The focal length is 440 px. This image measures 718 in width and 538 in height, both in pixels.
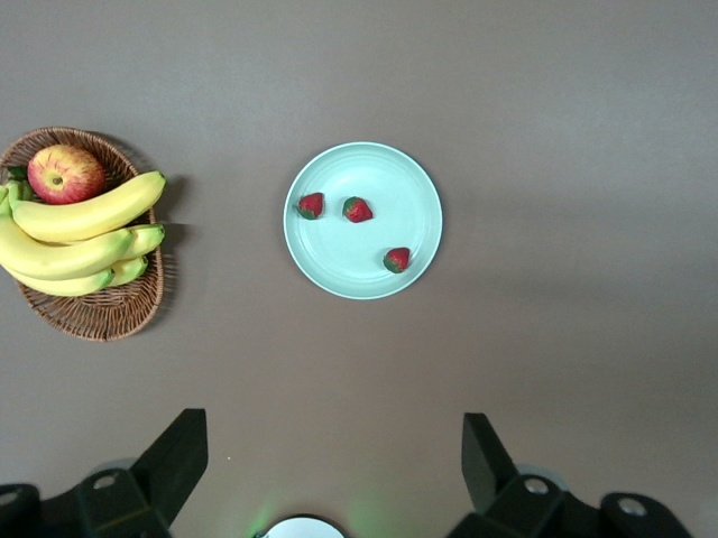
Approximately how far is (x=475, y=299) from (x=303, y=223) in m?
0.253

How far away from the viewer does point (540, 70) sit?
514mm

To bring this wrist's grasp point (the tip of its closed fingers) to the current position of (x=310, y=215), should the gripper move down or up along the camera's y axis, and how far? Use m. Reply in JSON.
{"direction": "up", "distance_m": 0.135}

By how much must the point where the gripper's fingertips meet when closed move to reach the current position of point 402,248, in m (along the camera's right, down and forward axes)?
(0.062, -0.095, 0.400)

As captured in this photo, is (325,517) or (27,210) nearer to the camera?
(27,210)

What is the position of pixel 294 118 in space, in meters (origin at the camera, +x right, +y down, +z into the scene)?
(-0.084, -0.193, 0.538)

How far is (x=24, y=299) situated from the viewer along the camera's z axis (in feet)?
2.025

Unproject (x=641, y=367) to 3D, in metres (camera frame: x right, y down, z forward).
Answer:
(0.397, 0.133, 0.615)

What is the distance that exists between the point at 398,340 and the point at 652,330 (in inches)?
13.88

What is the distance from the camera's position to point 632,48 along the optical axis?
0.505m

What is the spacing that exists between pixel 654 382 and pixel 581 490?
20.5 centimetres

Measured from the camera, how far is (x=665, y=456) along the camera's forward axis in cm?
65.3

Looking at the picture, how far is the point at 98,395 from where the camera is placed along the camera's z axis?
65.6cm

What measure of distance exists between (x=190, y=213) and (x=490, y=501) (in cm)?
54.9

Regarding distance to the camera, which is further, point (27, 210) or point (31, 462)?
point (31, 462)

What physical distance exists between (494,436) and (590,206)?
0.512 m

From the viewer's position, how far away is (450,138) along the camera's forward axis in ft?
1.767

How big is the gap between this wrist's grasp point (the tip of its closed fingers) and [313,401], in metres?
0.503

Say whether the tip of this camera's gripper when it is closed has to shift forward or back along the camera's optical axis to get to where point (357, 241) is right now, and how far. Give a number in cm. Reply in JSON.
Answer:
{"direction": "forward", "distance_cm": 40.9}

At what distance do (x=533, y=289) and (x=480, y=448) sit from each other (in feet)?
1.654

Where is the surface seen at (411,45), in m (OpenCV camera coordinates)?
(0.057, -0.270, 0.511)

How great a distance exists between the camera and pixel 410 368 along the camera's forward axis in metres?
0.626

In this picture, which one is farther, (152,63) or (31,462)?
(31,462)

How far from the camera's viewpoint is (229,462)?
2.236 feet

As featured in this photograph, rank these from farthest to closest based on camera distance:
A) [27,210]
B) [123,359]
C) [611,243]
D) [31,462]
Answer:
[31,462], [123,359], [611,243], [27,210]

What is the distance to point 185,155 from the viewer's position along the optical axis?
0.554 meters

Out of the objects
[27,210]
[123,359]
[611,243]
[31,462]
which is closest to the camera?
[27,210]
